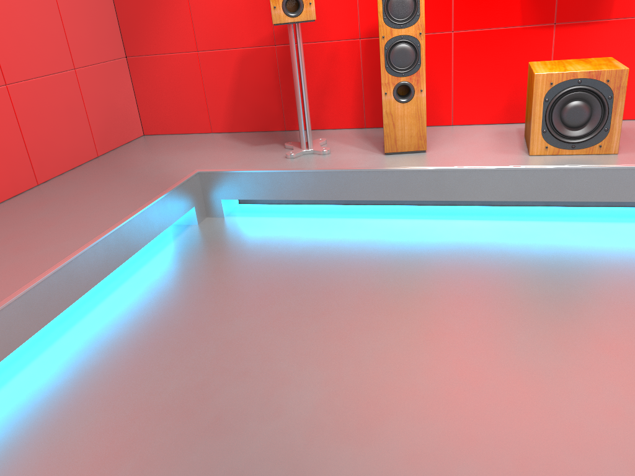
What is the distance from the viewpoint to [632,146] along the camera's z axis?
2451 millimetres

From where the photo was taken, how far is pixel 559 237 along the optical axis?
2.26 meters

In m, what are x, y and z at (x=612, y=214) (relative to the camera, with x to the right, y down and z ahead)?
(1.29, -0.10, 2.41)

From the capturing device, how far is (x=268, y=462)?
51.8 inches

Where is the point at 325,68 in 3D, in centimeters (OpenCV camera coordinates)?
(4, -98, 316)

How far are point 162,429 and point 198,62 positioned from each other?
2.49 meters

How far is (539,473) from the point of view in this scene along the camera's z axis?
1.21 m

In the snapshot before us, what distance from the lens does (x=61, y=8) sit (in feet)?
9.58

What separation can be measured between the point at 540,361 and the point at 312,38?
2.24m

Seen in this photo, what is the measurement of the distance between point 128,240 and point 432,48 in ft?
6.16

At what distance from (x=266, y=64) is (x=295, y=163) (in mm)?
869

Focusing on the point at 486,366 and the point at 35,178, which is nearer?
the point at 486,366

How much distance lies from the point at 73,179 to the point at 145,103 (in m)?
0.93

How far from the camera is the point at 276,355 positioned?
1.70m

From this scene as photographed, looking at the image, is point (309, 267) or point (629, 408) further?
point (309, 267)

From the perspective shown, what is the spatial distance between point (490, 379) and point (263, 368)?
2.15 ft

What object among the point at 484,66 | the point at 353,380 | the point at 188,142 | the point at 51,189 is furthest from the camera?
the point at 188,142

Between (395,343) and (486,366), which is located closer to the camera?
(486,366)

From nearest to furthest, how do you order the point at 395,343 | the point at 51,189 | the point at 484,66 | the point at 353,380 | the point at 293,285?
1. the point at 353,380
2. the point at 395,343
3. the point at 293,285
4. the point at 51,189
5. the point at 484,66

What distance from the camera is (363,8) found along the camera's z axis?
297 cm

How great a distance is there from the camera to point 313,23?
10.1 feet

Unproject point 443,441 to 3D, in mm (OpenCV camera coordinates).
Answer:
(302, 490, 1322)

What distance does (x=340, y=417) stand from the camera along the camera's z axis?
1430mm
